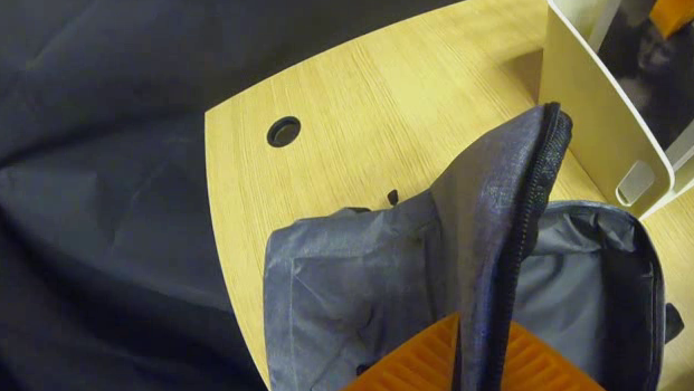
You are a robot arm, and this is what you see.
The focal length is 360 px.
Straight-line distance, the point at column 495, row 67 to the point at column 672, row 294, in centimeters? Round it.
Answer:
43 cm
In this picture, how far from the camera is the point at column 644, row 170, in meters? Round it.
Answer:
0.23 m
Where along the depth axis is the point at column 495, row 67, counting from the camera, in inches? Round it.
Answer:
18 in
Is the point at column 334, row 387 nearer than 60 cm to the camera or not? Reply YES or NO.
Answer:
YES
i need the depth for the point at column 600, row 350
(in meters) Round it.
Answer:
0.23 m
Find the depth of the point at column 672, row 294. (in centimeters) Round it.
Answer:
26 cm
